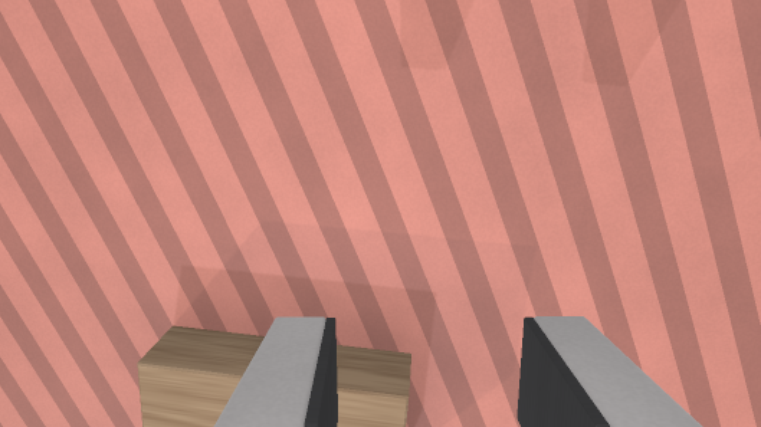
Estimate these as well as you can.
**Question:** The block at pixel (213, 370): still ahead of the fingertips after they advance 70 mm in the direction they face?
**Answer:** no

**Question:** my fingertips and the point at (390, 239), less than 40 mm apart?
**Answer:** no

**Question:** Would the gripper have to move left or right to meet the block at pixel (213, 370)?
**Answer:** With respect to the fingers, the block at pixel (213, 370) is located on the left.

